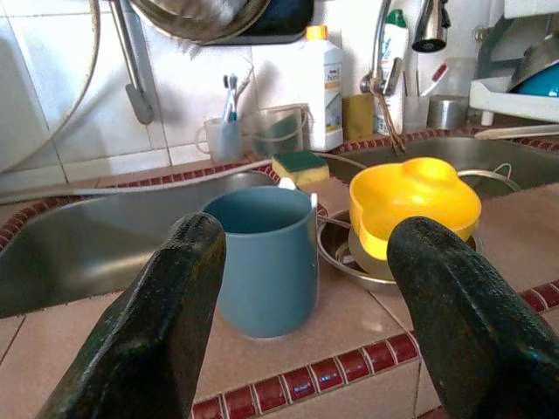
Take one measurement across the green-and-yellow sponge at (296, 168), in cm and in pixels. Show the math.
True size ≈ 8.4 cm
Endpoints: (275, 171), (326, 165)
Size in pixels = √((326 − 275)² + (171 − 165)²) = 51 px
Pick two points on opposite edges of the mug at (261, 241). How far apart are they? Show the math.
True size ≈ 11.6 cm
Endpoints: (259, 187), (265, 337)
Size in pixels = √((265 − 259)² + (337 − 187)²) = 150 px
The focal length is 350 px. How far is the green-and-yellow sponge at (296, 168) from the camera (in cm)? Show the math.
Depth = focal length × true size ÷ size in pixels = 350 × 8.4 ÷ 51 = 57.6 cm
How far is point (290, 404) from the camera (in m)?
0.224
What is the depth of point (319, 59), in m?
0.629
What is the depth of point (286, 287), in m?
0.238
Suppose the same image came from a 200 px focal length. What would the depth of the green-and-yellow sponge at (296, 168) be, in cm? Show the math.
Depth = focal length × true size ÷ size in pixels = 200 × 8.4 ÷ 51 = 32.9 cm
